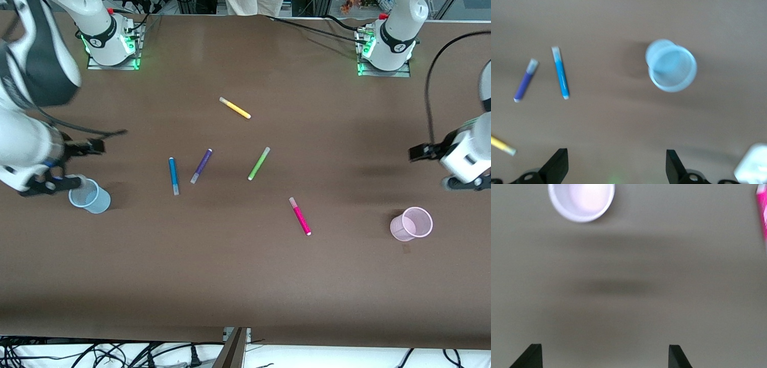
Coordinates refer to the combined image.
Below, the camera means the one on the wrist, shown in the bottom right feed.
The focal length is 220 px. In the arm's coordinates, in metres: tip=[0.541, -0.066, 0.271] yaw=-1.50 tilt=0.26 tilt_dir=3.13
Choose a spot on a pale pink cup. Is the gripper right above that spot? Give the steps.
Pale pink cup: pixel (582, 186)
Where the gripper would land: (617, 253)
Offset right in the picture ≈ -0.057 m
Offset up in the picture ≈ 0.121 m
Picture right, in the arm's axes = (cos(yaw), sin(yaw)) = (cos(-1.50), sin(-1.50)) = (0.071, -0.997)
Picture up, in the arm's axes = (-sin(yaw), cos(yaw)) = (0.997, 0.071)
Move = offset right × picture right + offset up × picture up = -0.057 × (0.071, -0.997) + 0.121 × (0.997, 0.071) = (0.117, 0.065) m
New position = tip + move = (0.541, -0.066) + (0.117, 0.065) = (0.658, -0.001) m
Length of the move = √(0.117² + 0.065²) = 0.134 m
Lined up (within 0.02 m)? 0.134 ≥ 0.02, so no
